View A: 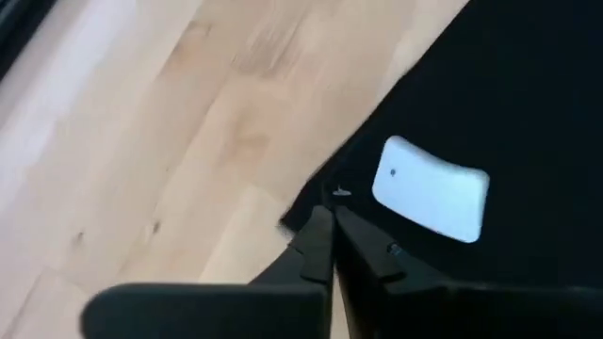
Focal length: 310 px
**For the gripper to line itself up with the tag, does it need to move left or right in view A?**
Right.

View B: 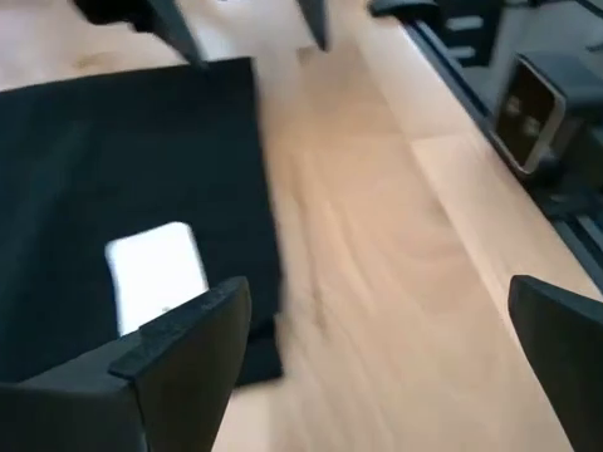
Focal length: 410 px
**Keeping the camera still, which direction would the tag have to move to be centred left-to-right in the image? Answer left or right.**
Right.

